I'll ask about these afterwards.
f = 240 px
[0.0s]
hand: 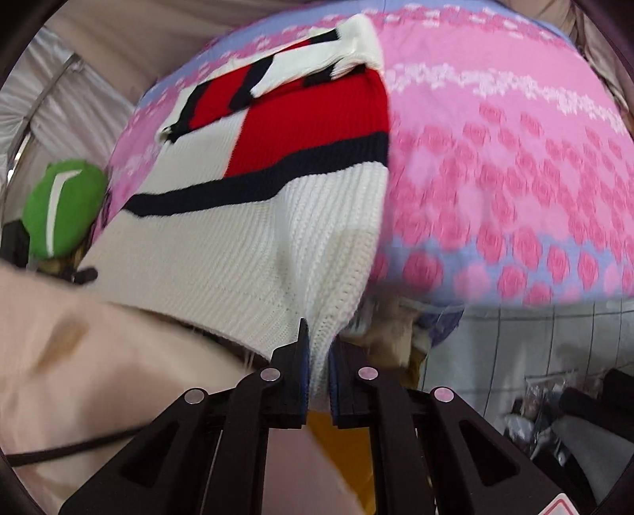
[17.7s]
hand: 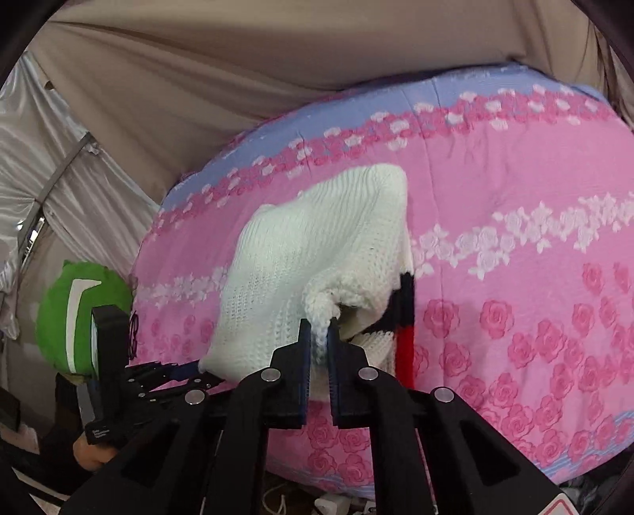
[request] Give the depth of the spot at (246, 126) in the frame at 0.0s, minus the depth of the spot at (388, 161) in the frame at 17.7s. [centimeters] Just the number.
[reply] -5.5
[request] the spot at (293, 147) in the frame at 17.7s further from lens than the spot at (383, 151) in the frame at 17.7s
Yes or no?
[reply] Yes.
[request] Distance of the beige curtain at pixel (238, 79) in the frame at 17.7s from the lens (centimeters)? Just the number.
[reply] 48.6
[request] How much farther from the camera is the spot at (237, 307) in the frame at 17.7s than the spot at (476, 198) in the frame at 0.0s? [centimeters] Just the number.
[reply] 4.3
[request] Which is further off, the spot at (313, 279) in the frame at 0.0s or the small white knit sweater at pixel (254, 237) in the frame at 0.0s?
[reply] small white knit sweater at pixel (254, 237) in the frame at 0.0s
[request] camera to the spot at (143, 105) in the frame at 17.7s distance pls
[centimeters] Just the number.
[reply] 48.2
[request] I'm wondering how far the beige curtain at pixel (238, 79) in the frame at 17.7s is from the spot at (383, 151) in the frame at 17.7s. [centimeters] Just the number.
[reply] 47.2
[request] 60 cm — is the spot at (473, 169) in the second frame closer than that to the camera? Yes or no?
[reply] Yes.
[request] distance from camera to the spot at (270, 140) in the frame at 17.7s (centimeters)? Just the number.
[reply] 55.4
